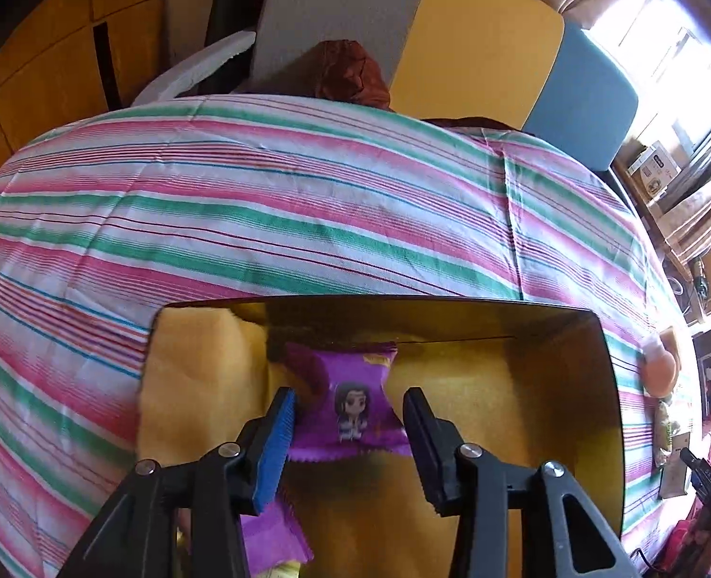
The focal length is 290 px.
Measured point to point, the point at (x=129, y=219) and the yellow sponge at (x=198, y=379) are 179 mm apart.
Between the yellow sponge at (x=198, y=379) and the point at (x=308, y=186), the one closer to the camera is the yellow sponge at (x=198, y=379).
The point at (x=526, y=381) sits 183 mm from the camera.
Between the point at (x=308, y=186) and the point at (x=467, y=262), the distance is 139 mm.
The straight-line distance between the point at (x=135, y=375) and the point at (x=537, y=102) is 953 mm.
